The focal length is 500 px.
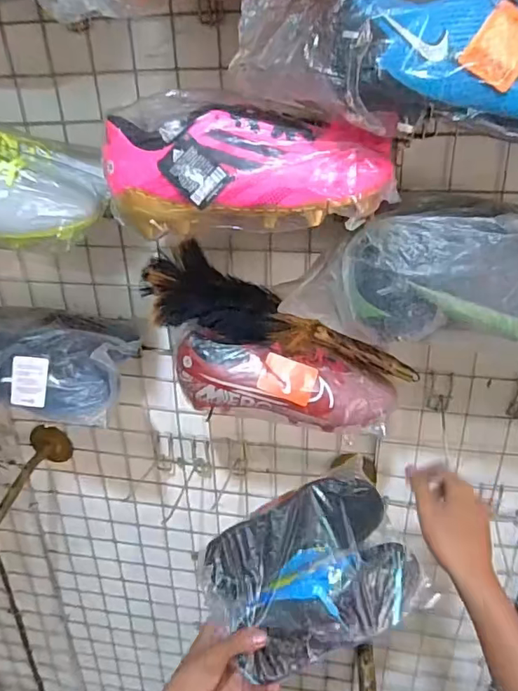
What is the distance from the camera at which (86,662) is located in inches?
46.13

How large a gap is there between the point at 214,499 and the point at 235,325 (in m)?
0.405

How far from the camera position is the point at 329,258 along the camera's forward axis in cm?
47.3

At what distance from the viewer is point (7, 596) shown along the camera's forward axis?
1.112m

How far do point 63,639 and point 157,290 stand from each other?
3.263 ft

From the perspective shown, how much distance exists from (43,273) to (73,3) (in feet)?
1.252

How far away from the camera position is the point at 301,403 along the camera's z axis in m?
0.525

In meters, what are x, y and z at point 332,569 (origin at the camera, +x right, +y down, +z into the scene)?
(0.072, 0.218, 0.501)

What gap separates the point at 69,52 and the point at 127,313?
0.326 m

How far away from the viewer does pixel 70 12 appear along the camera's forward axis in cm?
39.8

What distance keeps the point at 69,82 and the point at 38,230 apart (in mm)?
239

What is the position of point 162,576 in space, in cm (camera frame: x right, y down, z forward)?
(-18.4, 43.8, 98.8)

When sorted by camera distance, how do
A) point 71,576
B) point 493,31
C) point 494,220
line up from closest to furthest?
point 493,31, point 494,220, point 71,576

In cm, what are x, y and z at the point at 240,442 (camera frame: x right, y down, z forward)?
(-2.9, 14.8, 78.2)

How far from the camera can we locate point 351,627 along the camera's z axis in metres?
0.491

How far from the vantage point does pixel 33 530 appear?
996 mm

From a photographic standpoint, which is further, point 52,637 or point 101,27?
point 52,637

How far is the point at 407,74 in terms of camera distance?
1.131 feet

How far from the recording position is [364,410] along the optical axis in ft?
1.716

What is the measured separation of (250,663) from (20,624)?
0.934 meters

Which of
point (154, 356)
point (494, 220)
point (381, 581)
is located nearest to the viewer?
point (494, 220)

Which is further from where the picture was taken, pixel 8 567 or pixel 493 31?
pixel 8 567

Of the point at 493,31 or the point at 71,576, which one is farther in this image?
the point at 71,576
